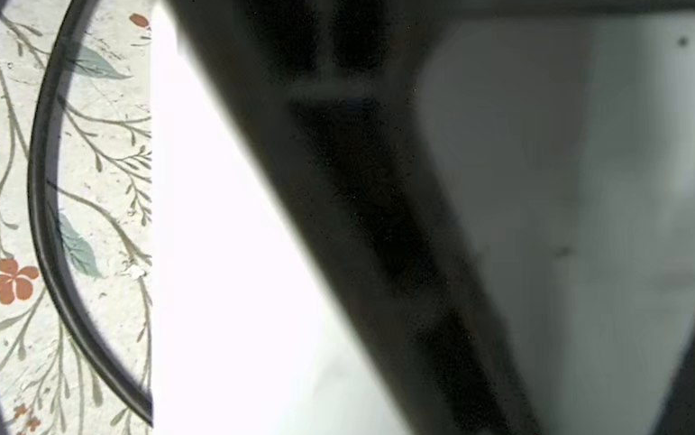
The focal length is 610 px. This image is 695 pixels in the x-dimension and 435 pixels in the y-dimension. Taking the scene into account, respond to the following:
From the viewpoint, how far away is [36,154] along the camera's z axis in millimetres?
263

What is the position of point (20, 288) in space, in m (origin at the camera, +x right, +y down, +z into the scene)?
(-0.116, 0.021, 0.257)

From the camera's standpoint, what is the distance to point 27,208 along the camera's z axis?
0.264 meters

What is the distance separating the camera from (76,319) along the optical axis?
25.4 centimetres

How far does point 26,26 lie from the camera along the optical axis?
280mm

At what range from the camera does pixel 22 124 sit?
10.67 inches

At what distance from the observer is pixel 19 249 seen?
0.260 meters

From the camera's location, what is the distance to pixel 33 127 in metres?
0.267

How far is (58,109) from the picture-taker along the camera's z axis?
0.275 m

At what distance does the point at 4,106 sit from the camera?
27.0 centimetres
